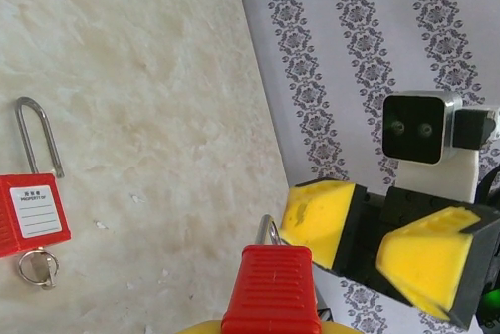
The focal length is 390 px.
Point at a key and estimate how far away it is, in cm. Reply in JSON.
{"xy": [37, 266], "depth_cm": 24.7}
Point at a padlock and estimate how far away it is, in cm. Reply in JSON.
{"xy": [269, 296], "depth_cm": 8.9}
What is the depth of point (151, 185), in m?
0.38
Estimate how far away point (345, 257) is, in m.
0.26
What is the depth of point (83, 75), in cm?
32.8
